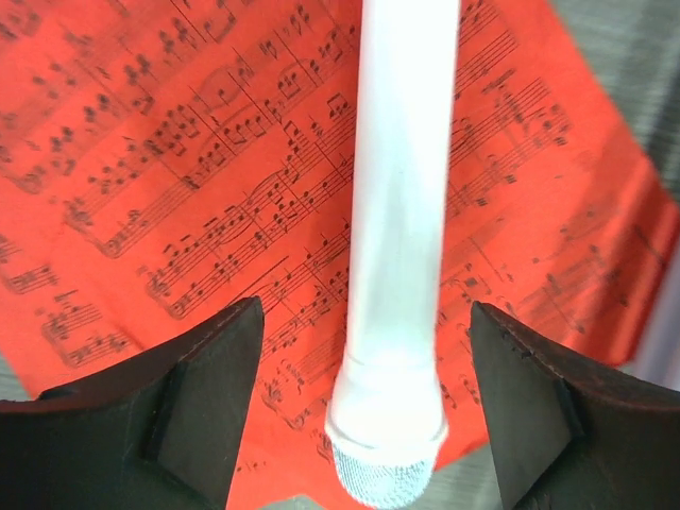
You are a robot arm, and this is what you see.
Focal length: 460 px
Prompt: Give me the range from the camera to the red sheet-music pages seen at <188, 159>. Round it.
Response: 0.18 metres

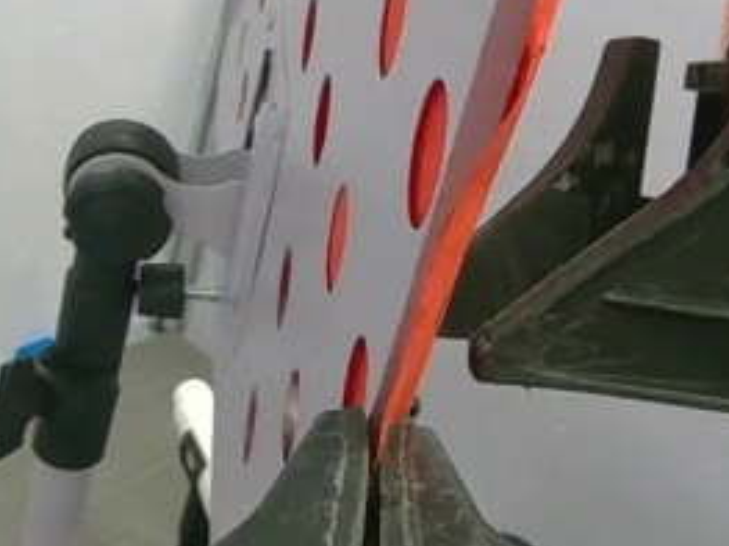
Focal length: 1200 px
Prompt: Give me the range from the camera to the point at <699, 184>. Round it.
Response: 0.30 metres

